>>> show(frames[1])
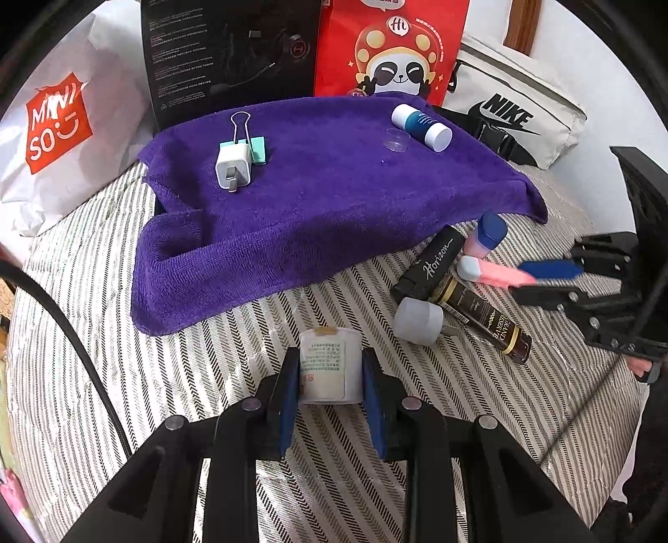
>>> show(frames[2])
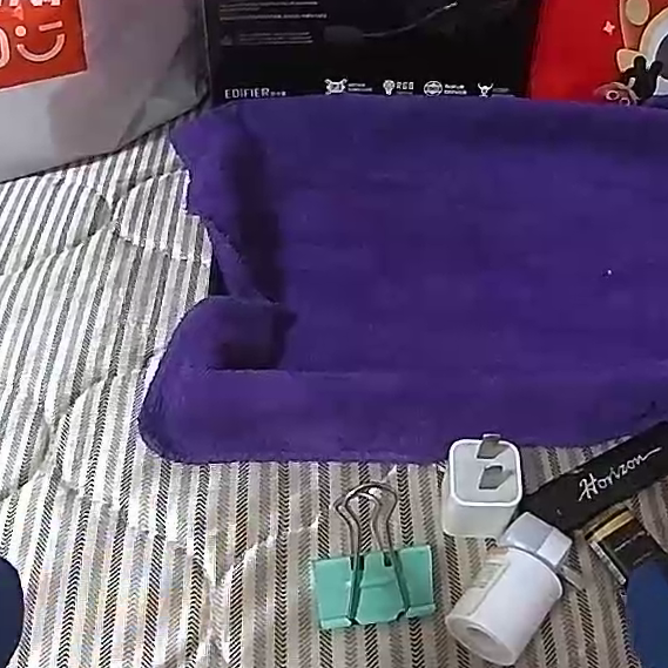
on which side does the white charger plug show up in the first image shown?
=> Left.
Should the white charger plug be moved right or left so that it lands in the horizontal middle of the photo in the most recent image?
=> Left.
